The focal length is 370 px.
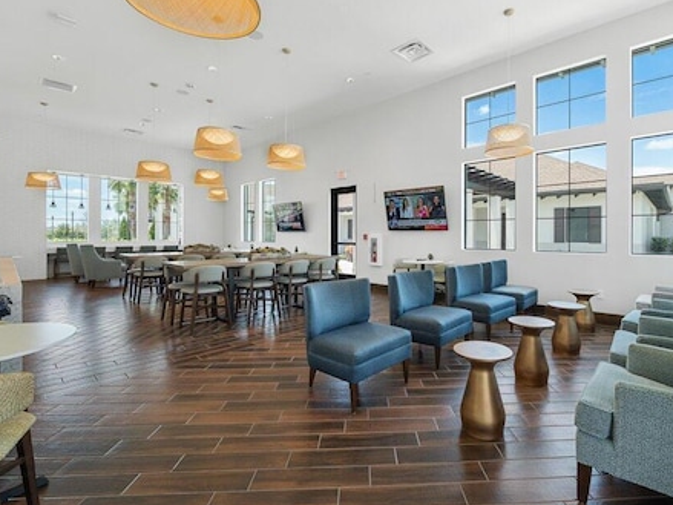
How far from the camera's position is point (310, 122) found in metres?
9.62

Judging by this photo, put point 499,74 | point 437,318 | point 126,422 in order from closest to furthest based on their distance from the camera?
point 126,422, point 437,318, point 499,74

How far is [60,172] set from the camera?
10777 mm

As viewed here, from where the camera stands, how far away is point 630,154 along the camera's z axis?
452 centimetres

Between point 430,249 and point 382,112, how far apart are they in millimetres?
3246

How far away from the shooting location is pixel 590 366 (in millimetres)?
3322

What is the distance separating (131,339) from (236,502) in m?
3.42

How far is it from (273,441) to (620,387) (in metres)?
1.92

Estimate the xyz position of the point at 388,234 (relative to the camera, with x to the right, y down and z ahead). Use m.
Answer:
(1.23, -0.42, 8.04)

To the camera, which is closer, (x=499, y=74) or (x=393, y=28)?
(x=393, y=28)

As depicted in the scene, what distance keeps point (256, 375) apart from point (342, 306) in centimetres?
102

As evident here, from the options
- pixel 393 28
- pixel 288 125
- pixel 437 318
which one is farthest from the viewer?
pixel 288 125

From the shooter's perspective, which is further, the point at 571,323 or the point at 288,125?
the point at 288,125

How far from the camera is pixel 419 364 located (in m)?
3.57

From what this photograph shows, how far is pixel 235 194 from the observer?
512 inches

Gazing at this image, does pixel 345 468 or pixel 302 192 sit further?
pixel 302 192

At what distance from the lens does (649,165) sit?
444 centimetres

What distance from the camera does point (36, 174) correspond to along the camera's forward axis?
9.10 meters

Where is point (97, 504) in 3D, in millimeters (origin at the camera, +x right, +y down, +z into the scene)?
(-1092, 1171, 1939)

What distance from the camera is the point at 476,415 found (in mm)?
2266

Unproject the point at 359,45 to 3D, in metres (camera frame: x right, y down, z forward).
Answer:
(0.40, -3.21, 5.53)

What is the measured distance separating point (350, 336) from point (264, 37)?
4.69m

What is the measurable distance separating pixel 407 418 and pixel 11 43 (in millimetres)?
7608
